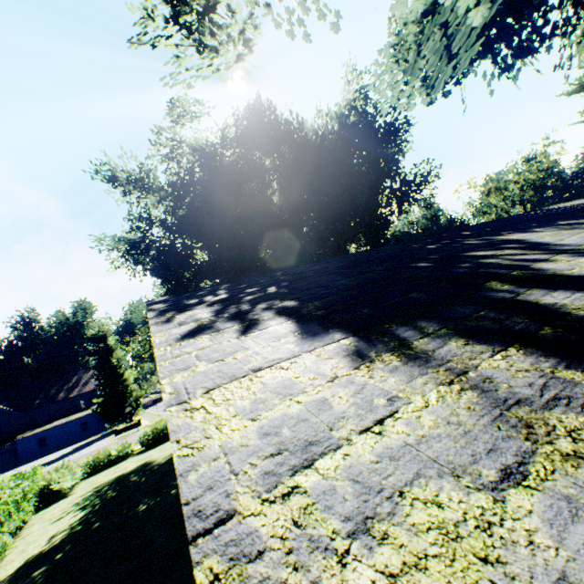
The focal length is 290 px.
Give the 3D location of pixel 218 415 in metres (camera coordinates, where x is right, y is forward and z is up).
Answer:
(-0.29, 1.17, -0.50)

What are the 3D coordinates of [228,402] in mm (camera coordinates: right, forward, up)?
(-273, 1257, -477)

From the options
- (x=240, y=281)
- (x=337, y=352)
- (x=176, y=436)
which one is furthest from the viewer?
(x=240, y=281)

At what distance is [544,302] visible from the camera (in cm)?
171

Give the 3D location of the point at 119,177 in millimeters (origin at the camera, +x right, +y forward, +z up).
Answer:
(-12784, 21703, 8512)

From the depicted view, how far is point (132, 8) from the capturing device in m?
9.13

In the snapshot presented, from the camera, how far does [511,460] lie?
715mm

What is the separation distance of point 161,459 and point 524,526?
20764mm

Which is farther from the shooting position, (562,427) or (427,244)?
(427,244)

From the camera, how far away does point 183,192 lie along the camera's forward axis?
21484 millimetres

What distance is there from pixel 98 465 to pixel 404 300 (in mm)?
25331

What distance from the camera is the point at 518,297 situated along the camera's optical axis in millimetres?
1879

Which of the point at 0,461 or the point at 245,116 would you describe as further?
the point at 0,461

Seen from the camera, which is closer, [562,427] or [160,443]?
[562,427]

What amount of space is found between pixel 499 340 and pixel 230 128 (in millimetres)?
23707

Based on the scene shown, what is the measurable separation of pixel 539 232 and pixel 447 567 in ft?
20.2

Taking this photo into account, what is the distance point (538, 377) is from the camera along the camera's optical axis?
102 cm

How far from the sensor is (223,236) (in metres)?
22.3

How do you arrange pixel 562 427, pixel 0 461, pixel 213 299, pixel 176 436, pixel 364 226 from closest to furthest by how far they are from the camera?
pixel 562 427 → pixel 176 436 → pixel 213 299 → pixel 364 226 → pixel 0 461

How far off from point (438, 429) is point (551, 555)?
1.17 feet

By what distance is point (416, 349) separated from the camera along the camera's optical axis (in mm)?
1427

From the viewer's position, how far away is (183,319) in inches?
130

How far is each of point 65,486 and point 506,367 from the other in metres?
23.2
